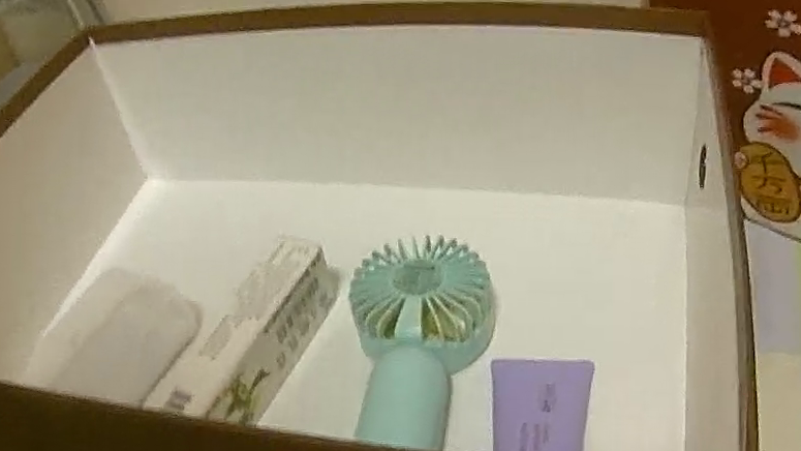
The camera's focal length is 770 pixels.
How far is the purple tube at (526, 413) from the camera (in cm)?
32.4
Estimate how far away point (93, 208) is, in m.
0.435
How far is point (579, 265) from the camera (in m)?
0.377
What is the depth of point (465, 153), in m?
0.405
